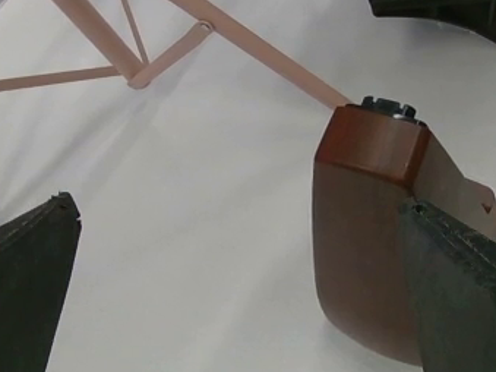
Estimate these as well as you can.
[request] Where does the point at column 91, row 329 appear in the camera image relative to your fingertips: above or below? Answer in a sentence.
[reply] In the camera image, the point at column 91, row 329 is below the fingertips.
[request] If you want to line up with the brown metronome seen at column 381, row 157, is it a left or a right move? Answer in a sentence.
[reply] In this image, the brown metronome seen at column 381, row 157 sits on the gripper's right.
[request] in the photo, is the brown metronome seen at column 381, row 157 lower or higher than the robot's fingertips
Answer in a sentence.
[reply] In the photo, the brown metronome seen at column 381, row 157 appears higher than the robot's fingertips.
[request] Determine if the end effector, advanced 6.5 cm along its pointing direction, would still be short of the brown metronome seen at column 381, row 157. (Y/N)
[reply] N
